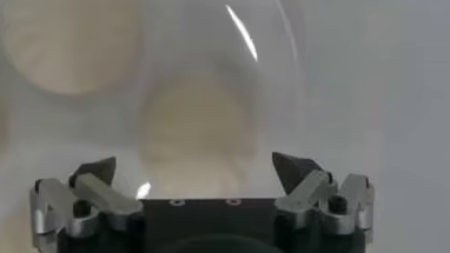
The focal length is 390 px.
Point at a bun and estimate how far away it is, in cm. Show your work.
Pixel: (197, 124)
Edges: (141, 133), (253, 133)
Span in the image = 253 - 141 = 112 px
Actual span: about 7.8 cm
Distance = focal length * actual span / span in the image = 390 * 7.8 / 112 = 27.2 cm
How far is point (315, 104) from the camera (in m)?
0.294
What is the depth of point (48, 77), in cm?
23.3
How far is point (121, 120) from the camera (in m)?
0.248
